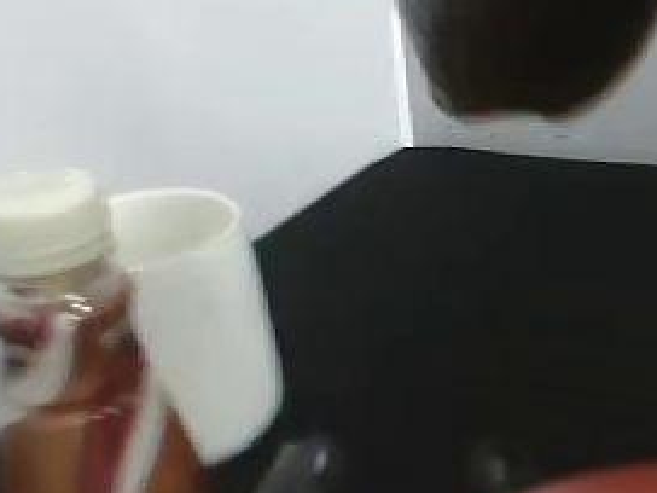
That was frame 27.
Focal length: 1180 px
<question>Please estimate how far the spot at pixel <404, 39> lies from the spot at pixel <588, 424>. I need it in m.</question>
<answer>0.41 m</answer>
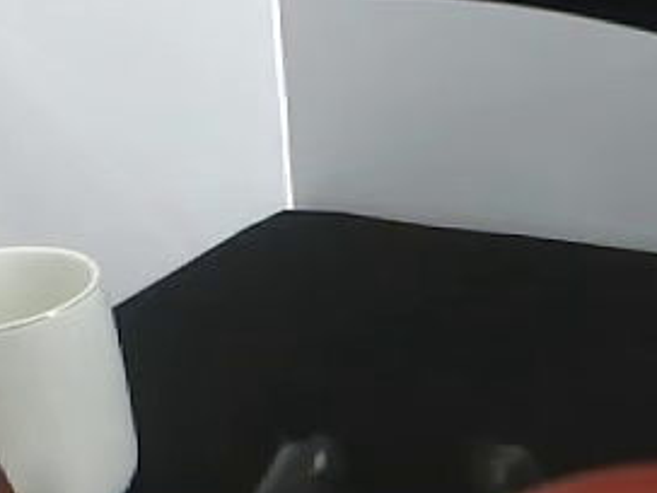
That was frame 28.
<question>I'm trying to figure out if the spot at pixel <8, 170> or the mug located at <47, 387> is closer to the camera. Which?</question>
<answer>The mug located at <47, 387></answer>
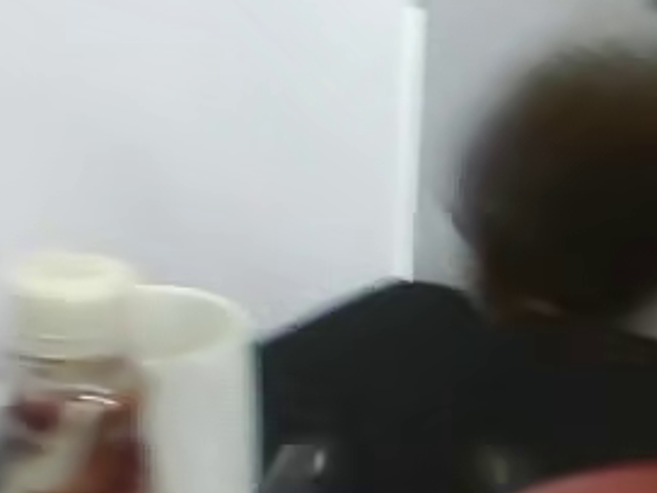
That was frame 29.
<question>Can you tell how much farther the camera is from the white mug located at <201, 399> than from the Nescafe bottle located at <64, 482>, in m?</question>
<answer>0.15 m</answer>
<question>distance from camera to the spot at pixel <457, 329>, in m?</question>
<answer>0.71 m</answer>
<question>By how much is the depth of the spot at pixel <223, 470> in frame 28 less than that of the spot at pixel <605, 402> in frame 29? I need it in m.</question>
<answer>0.14 m</answer>
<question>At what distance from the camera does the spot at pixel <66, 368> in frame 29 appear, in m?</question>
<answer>0.30 m</answer>
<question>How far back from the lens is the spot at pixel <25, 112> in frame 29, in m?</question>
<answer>0.51 m</answer>
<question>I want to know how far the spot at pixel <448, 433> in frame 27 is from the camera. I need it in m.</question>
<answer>0.46 m</answer>
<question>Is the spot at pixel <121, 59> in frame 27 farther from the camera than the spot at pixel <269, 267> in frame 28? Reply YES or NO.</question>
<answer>NO</answer>
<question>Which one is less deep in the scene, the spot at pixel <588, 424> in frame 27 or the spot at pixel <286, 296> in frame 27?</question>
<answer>The spot at pixel <588, 424> in frame 27</answer>
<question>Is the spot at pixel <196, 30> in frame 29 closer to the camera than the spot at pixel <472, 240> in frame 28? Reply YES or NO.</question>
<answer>YES</answer>
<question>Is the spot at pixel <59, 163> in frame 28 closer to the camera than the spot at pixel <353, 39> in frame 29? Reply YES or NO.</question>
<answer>YES</answer>
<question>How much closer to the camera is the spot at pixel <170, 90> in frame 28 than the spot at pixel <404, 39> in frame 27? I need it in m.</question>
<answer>0.12 m</answer>
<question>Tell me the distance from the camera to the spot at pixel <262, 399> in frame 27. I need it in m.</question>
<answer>0.47 m</answer>
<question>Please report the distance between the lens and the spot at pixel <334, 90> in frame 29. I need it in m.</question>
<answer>0.71 m</answer>
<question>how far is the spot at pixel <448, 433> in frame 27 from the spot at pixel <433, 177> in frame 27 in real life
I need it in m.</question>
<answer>0.30 m</answer>
